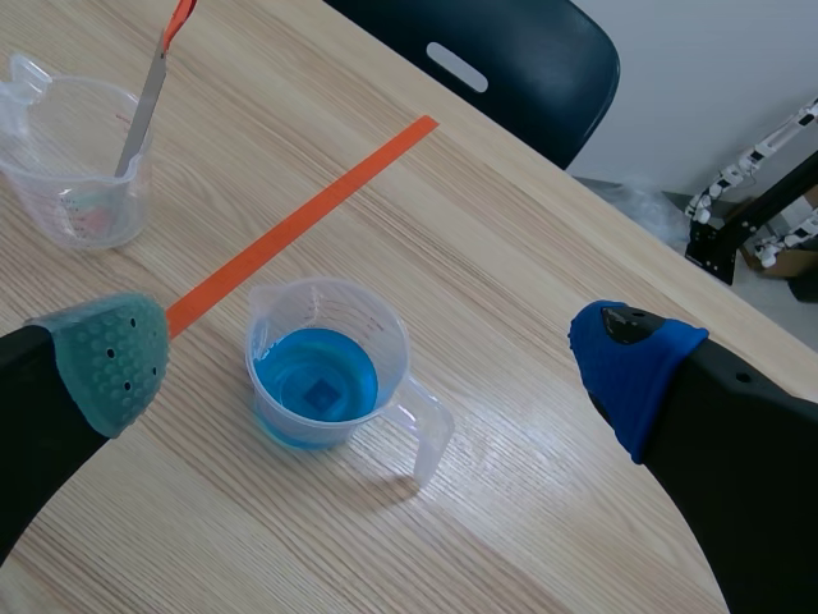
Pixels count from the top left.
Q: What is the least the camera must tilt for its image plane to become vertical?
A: 55°
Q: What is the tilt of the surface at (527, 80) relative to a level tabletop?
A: 71°
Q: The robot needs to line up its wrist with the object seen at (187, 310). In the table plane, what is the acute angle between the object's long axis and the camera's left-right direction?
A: 55°
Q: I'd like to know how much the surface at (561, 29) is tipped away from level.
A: 47°
